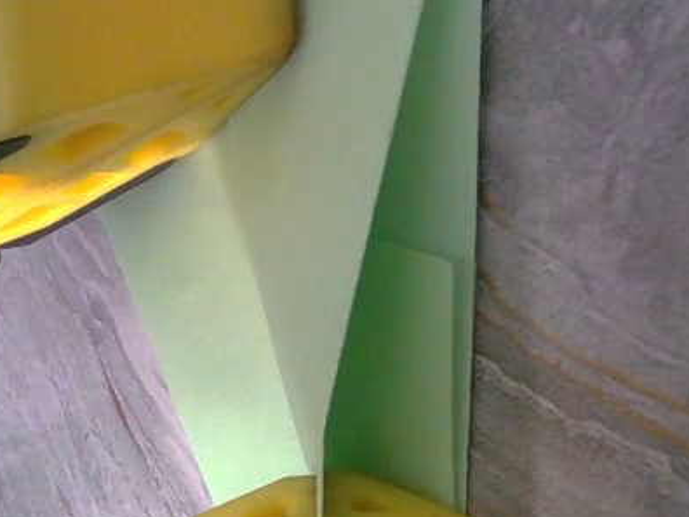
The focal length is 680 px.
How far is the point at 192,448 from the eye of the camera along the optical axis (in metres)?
0.129

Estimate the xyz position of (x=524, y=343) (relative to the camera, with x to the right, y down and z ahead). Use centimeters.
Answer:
(1.9, 0.9, 7.3)

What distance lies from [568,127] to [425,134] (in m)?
0.017

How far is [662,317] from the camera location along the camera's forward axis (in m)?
0.063

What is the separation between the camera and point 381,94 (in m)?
0.081

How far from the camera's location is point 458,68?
0.240ft

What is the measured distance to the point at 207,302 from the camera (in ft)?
0.383

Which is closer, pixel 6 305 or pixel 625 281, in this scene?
pixel 625 281

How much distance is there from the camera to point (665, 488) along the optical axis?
0.211 feet

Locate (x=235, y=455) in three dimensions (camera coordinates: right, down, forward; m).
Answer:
(-0.019, 0.034, 0.117)

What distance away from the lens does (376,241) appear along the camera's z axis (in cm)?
8.5

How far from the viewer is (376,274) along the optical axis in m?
0.086

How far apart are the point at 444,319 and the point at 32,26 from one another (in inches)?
2.10

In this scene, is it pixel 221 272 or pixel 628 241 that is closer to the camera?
pixel 628 241

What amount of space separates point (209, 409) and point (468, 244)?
0.066m

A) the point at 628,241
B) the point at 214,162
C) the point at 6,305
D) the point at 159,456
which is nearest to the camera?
the point at 628,241

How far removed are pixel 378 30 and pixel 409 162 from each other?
0.052ft

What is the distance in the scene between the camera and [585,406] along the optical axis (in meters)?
0.069

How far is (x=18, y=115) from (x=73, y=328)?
113 mm

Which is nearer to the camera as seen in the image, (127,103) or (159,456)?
(127,103)

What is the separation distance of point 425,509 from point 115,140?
0.058m

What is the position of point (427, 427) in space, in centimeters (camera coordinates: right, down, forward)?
(1.0, 2.0, 8.3)

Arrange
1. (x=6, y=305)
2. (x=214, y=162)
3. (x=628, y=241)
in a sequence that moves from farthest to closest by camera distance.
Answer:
(x=6, y=305) → (x=214, y=162) → (x=628, y=241)
